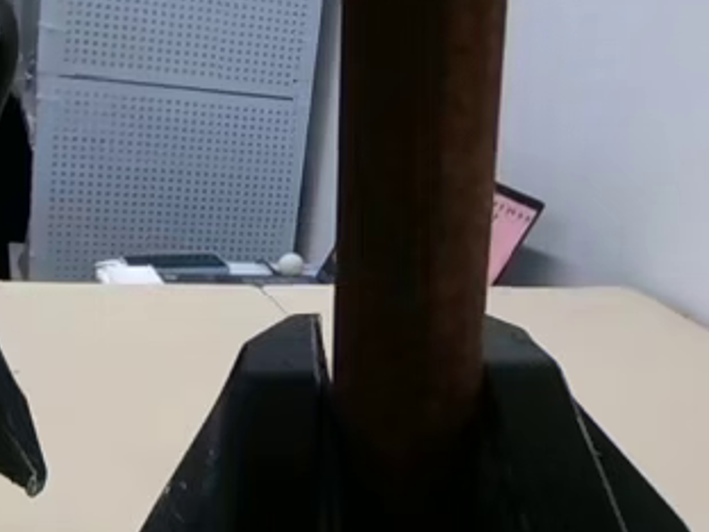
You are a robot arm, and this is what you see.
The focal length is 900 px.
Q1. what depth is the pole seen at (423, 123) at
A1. 6.8 cm

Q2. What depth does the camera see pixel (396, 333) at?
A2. 7.0 cm

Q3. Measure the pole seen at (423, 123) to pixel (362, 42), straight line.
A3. 0.8 cm

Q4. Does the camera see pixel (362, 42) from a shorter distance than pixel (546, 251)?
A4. Yes

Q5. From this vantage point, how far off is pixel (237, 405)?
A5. 7.1 cm

